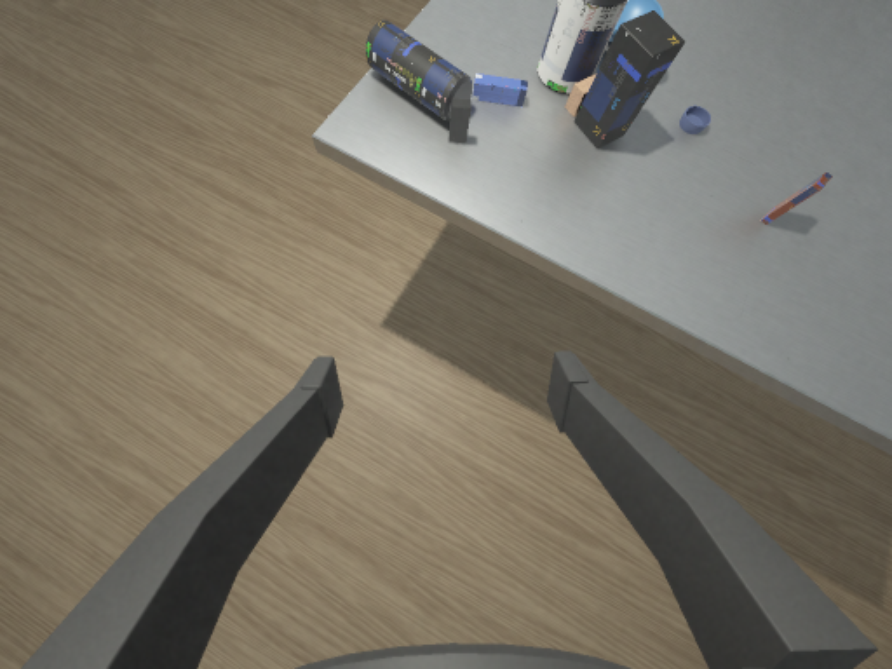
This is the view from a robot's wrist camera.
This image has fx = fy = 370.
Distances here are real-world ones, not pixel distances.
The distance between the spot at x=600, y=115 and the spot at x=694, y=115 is 16.0 cm.
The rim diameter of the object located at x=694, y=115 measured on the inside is 3.1 cm.
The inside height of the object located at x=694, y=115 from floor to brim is 1.1 cm.
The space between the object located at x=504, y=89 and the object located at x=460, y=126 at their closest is 5.8 cm.
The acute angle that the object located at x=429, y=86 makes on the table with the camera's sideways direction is 40 degrees.
